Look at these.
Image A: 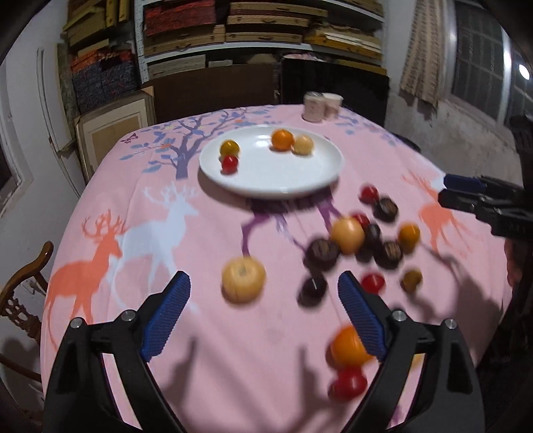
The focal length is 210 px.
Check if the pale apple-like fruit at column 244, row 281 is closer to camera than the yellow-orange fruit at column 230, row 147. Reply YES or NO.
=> YES
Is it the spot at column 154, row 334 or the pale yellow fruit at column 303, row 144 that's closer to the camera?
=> spot at column 154, row 334
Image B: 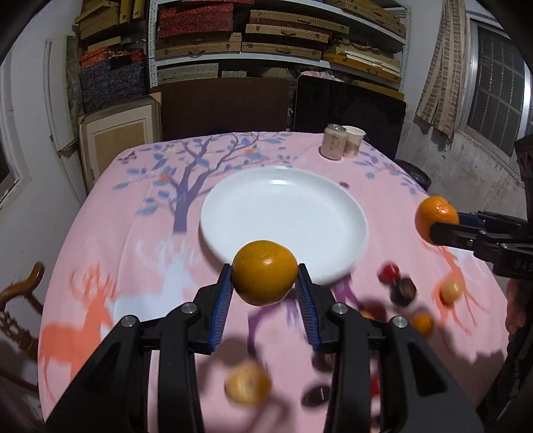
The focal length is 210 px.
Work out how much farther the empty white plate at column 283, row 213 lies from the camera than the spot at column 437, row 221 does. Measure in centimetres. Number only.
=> 22.2
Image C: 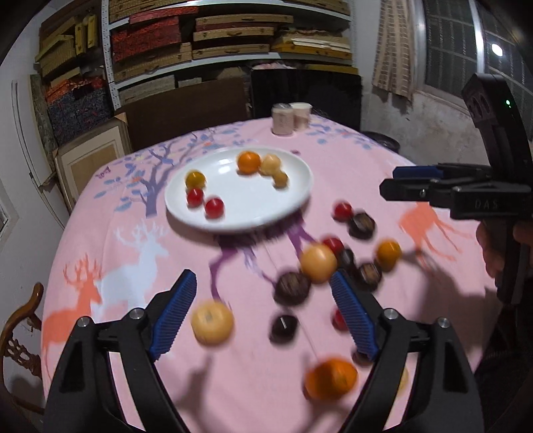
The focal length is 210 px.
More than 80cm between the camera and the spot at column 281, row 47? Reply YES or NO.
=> YES
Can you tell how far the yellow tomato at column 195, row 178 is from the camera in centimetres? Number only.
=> 34.8
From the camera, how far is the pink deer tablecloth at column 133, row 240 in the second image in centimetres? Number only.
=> 27.4
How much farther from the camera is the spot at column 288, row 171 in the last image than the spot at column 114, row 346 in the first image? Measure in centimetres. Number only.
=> 34.5
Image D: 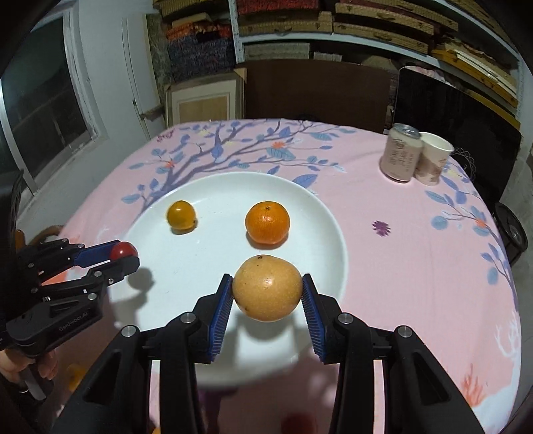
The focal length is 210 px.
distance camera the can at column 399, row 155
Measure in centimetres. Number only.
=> 27.0
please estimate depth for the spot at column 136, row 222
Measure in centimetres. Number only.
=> 23.3
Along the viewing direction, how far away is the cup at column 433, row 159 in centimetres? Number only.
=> 25.2
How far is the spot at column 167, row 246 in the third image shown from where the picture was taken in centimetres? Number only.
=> 28.1
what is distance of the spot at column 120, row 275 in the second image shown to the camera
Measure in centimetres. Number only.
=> 22.6
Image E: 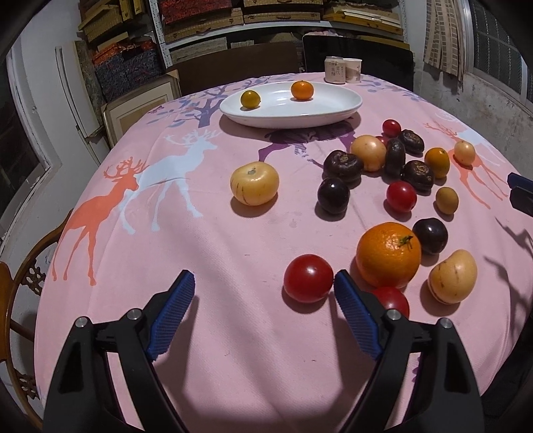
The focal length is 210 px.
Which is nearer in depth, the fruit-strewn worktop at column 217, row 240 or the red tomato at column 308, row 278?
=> red tomato
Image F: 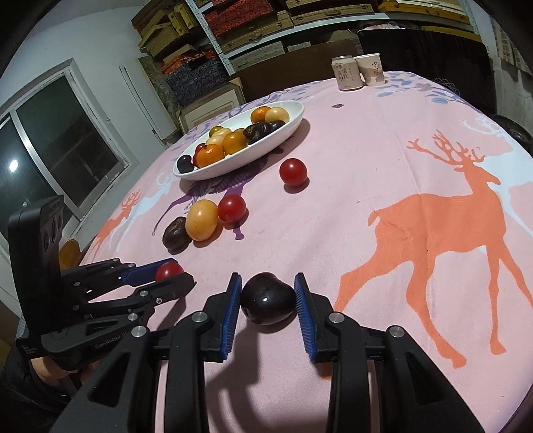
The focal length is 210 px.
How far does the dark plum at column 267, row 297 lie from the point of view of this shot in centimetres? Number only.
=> 10.8
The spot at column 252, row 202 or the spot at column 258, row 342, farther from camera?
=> spot at column 252, row 202
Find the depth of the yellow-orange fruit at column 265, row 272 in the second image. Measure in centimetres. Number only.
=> 9.9
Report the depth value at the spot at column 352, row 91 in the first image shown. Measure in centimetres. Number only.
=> 126.6
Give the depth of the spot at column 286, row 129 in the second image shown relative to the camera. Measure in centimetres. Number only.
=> 132.9
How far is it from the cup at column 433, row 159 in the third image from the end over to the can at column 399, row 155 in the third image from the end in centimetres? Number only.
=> 7.1
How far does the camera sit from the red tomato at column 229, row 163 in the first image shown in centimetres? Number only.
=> 32.8
